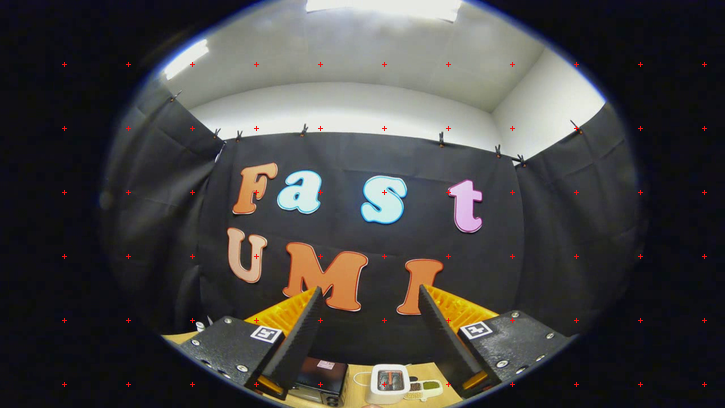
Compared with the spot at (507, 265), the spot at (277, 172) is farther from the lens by 180 millimeters.
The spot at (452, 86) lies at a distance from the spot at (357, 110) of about 1338 millimeters.
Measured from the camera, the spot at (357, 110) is 1729 millimeters away.
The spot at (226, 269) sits 724 millimeters from the camera.
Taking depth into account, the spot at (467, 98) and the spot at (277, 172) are 2582 millimeters apart.
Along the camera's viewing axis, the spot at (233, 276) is 715 millimeters out.
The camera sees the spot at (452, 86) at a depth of 1675 millimeters.
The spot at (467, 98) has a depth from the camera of 1809 millimeters.
